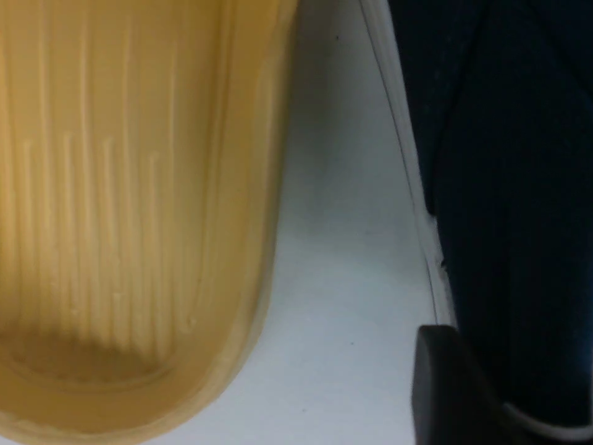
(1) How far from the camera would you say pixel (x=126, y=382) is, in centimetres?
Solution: It's roughly 13.5 centimetres from the lens.
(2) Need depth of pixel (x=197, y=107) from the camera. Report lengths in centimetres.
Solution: The depth is 12.5 centimetres.
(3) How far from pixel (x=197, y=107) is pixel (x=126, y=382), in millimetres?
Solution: My estimate is 68 millimetres.
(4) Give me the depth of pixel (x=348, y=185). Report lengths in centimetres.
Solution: The camera is 14.2 centimetres from pixel (x=348, y=185).
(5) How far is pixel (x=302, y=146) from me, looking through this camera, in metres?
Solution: Maybe 0.139 metres.
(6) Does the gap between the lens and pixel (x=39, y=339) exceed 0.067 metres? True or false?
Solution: True
